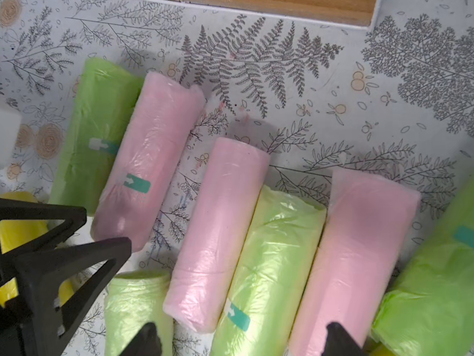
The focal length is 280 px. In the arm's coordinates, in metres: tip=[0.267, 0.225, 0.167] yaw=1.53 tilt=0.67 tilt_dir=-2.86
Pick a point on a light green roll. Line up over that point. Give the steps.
Light green roll: at (267, 287)
Going straight down, the gripper lands at: (280, 282)
Gap right in the picture ≈ -0.009 m
Gap up in the picture ≈ -0.004 m
Picture right, in the arm's axes = (cos(yaw), sin(yaw)) = (cos(1.53), sin(1.53)) = (0.041, 0.999)
Picture up, in the arm's axes = (-sin(yaw), cos(yaw)) = (-0.999, 0.041)
Move = gap right × picture right + gap up × picture up = -0.009 × (0.041, 0.999) + (-0.004) × (-0.999, 0.041) = (0.004, -0.009) m
Target = tip + move = (0.267, 0.225) + (0.004, -0.009) = (0.271, 0.216) m
Length of the move = √(0.004² + (-0.009)²) = 0.010 m
Already lined up (within 0.02 m)? 0.010 < 0.02, so yes
